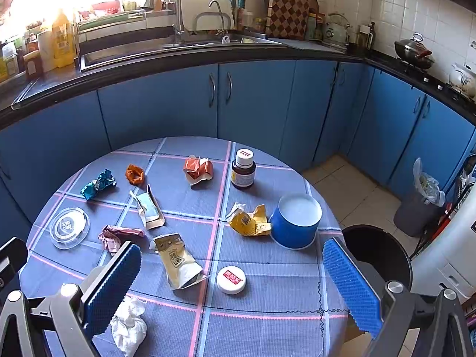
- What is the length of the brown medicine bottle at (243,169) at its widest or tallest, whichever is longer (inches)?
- Somewhere around 2.9 in.
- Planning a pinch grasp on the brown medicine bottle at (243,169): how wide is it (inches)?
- Best guess: 1.7 in.
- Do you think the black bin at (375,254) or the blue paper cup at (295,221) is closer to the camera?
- That would be the blue paper cup.
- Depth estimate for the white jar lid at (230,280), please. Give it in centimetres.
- It's 28.0 cm away.
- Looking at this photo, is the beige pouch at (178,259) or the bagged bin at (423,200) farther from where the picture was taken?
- The bagged bin is deeper.
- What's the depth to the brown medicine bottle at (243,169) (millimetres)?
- The camera is 401 mm from the brown medicine bottle at (243,169).
